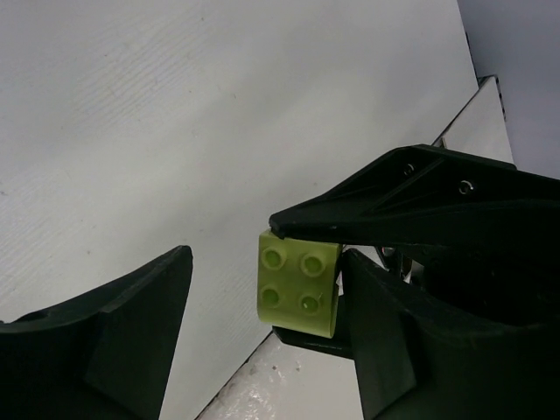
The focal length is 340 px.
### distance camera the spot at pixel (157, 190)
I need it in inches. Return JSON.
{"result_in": 11.1}

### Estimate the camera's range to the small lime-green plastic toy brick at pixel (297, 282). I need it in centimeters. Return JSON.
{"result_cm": 13.5}

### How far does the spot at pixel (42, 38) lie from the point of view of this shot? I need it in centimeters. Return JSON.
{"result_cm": 22.6}

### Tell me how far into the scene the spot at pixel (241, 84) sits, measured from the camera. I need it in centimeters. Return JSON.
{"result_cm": 31.4}

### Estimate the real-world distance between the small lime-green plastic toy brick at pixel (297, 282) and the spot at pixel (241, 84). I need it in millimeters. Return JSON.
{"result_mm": 235}

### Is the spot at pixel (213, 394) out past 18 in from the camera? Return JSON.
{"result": false}

